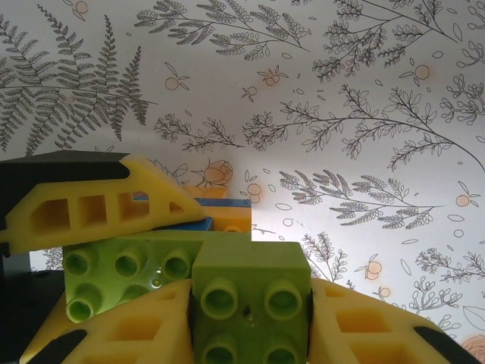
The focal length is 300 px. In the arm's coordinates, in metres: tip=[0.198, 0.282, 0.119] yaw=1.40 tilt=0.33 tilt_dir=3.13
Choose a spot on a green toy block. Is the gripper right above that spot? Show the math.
Green toy block: pixel (251, 297)
Going straight down, the gripper lands at: (248, 294)
Gap right in the picture: about 0.002 m
Gap up in the picture: about 0.007 m
Picture right, in the arm's axes = (cos(yaw), sin(yaw)) = (cos(1.40), sin(1.40)) = (0.170, 0.985)
Picture up, in the arm's axes = (-sin(yaw), cos(yaw)) = (-0.985, 0.170)
Move = gap right * picture right + gap up * picture up = 0.002 * (0.170, 0.985) + 0.007 * (-0.985, 0.170) = (-0.007, 0.003) m
Goal = tip + move = (0.198, 0.282) + (-0.007, 0.003) = (0.191, 0.285) m
Length of the move = sqrt((-0.007)^2 + 0.003^2) = 0.008 m
Lined up (within 0.02 m)? 0.008 < 0.02, so yes
